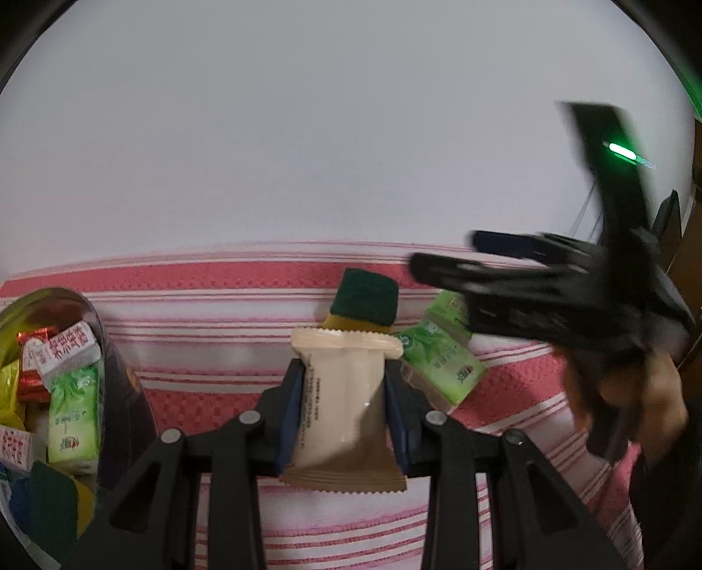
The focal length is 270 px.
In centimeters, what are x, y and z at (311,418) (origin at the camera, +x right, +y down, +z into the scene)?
(-1.4, 4.3, 9.5)

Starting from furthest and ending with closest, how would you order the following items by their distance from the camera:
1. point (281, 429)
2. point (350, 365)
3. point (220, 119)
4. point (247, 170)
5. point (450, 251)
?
point (450, 251)
point (247, 170)
point (220, 119)
point (350, 365)
point (281, 429)

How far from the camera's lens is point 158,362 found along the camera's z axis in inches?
8.51

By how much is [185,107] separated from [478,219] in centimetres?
46.5

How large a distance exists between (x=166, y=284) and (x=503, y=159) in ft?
1.729

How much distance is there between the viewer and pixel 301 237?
36.3 cm

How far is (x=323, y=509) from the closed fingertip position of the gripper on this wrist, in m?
0.115

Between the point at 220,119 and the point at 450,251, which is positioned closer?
the point at 220,119

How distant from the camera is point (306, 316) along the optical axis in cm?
29.5

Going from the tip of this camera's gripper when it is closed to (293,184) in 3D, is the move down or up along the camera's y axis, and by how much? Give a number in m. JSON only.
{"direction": "up", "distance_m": 0.183}

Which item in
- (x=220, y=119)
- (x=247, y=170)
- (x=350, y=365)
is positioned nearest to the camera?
(x=350, y=365)

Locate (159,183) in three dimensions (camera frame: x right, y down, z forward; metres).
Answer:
(-0.234, -0.149, 0.252)

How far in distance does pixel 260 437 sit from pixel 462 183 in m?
0.414

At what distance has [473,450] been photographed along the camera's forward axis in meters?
0.062

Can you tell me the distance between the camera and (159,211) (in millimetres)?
276

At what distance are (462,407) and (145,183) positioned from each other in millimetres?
442

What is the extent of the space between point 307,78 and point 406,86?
11.8 centimetres

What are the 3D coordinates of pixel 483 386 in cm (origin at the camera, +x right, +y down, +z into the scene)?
(14.3, 8.8, 25.3)

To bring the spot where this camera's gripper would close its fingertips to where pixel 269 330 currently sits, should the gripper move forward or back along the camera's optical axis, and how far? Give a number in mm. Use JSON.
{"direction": "forward", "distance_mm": 142}

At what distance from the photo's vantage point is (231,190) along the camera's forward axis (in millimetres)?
290

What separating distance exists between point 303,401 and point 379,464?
0.038 metres

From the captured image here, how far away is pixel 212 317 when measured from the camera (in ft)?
0.894

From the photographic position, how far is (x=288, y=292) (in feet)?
1.051

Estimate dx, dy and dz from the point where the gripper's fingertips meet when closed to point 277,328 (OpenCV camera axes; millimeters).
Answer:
(-75, -9, 146)

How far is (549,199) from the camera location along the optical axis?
16.45 inches

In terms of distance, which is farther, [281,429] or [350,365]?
[350,365]

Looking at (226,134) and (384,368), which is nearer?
(384,368)
